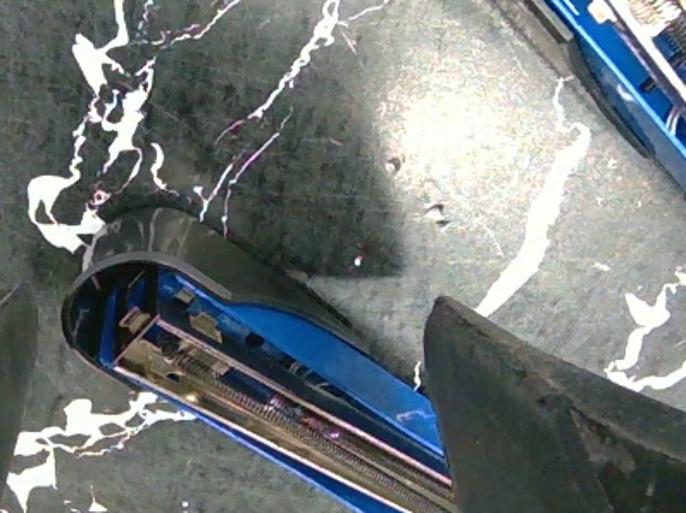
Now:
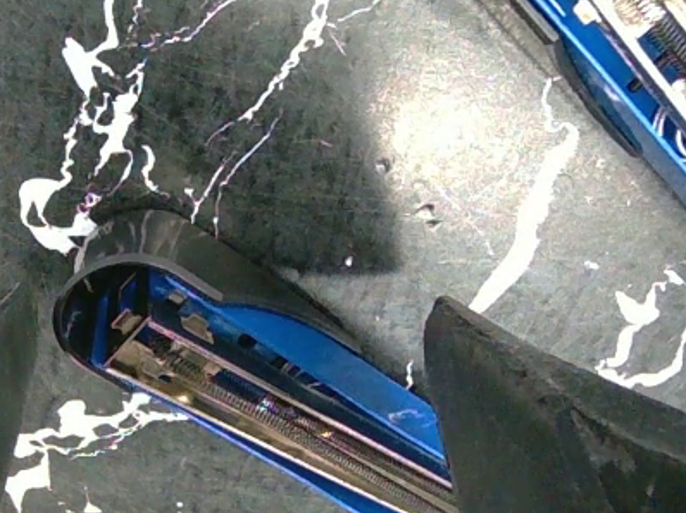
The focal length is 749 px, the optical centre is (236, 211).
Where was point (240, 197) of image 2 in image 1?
[249, 195]
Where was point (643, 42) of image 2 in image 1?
[658, 41]
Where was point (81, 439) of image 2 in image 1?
[88, 438]
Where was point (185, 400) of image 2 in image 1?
[193, 399]
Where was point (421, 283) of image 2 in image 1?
[430, 283]
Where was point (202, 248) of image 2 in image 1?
[210, 247]
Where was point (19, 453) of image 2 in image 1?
[24, 452]
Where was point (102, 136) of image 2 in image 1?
[111, 134]
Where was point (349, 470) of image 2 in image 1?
[356, 471]
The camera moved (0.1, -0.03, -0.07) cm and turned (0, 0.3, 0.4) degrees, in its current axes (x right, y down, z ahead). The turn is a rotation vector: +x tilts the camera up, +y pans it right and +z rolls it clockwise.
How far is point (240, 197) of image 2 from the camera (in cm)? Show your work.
Same point in image 1: (249, 195)
Lens distortion: small
Corrected for the turn = (249, 195) rotated by (0, -0.3, -0.4) degrees = (245, 195)
Disparity in x = 245 - 240 = 5 px, too small to triangulate
Depth by eye: about 15.0 cm
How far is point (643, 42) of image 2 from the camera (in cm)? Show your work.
Same point in image 1: (658, 41)
Lens distortion: small
Corrected for the turn = (658, 41) rotated by (0, -0.3, -0.4) degrees = (652, 39)
Disparity in x = 652 - 643 = 9 px, too small to triangulate
Depth by eye: about 11.7 cm
